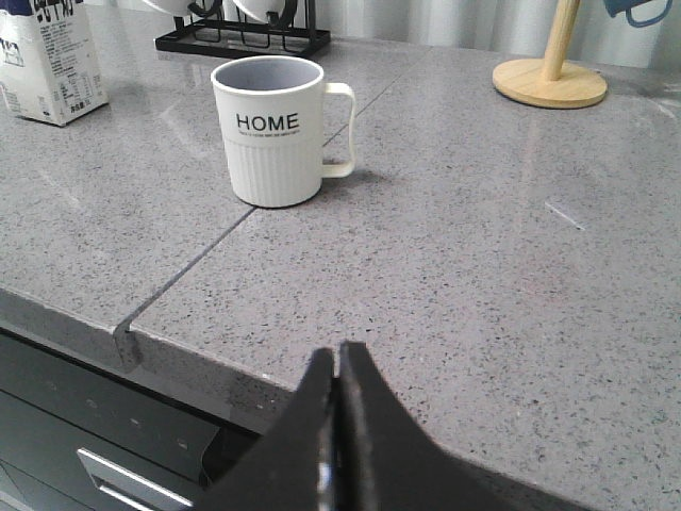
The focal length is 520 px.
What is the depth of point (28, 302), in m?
0.338
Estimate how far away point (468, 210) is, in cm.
41.3
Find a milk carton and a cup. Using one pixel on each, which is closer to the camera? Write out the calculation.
Milk carton: at (50, 77), depth ≈ 51.8 cm
Cup: at (268, 96), depth ≈ 35.6 cm
Compare the depths: 35.6 < 51.8
Closer: cup
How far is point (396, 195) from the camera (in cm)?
43.2
